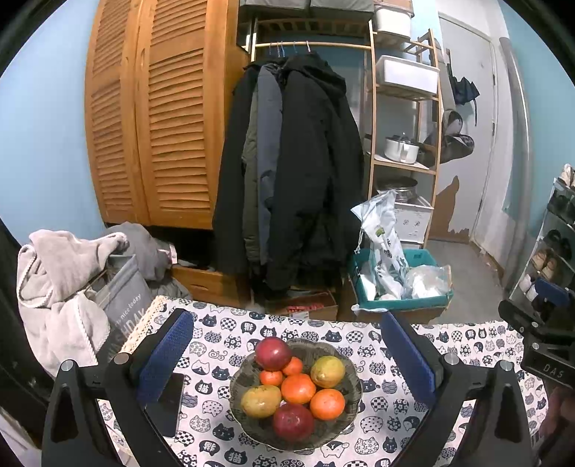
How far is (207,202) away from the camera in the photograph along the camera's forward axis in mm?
771

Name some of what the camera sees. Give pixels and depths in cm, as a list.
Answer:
- cat-print tablecloth [383,406]: 30.5 cm
- black phone [166,402]: 30.7 cm
- teal crate [398,287]: 67.3 cm

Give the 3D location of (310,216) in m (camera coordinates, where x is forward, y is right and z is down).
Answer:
(0.645, 0.066, -0.050)

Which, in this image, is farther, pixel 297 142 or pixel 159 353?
pixel 297 142

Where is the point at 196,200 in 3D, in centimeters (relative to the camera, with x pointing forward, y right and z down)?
(77.4, -33.0, -12.1)

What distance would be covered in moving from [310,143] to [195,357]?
0.62m

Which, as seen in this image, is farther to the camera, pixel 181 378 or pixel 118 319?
pixel 118 319

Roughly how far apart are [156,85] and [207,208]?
516 mm

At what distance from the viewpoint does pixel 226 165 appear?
652mm

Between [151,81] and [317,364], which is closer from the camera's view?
[317,364]

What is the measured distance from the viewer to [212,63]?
537 mm

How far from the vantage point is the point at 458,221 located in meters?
1.57

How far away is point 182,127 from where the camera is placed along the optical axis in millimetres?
653

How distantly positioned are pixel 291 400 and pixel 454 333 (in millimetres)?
453

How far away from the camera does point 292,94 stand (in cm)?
56.3

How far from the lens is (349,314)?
75.2 cm

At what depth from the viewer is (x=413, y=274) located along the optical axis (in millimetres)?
665

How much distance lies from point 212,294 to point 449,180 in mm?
1831
